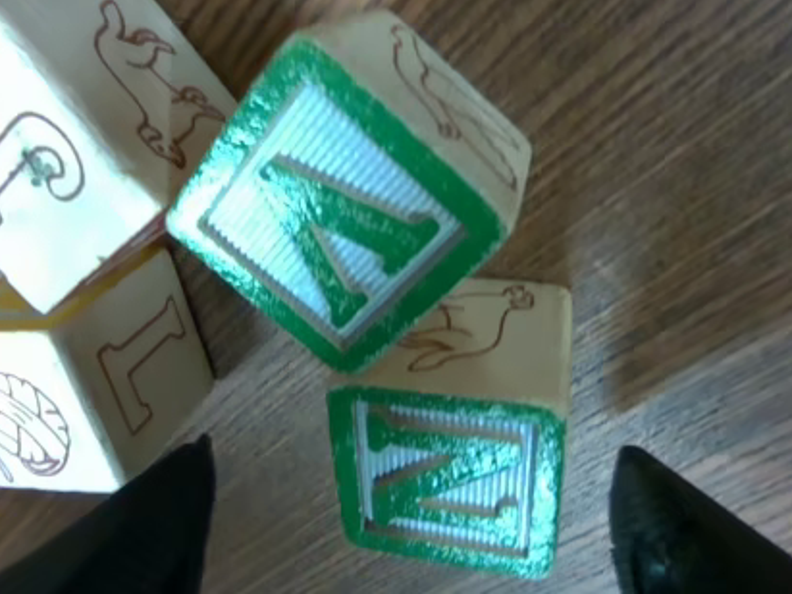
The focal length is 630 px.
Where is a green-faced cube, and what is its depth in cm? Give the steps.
Position in the image: (446, 421)
Edges: (330, 415), (563, 432)
Span in the image = √((563 - 330)² + (432 - 415)²) = 234 px
Real span ≈ 2.8 cm
Depth = focal length × real span / span in the image = 630 × 2.8 / 234 = 7.5 cm
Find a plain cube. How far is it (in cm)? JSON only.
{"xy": [74, 384], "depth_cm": 8.9}
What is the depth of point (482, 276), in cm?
9.9
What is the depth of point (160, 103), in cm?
8.0
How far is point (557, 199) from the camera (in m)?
0.091
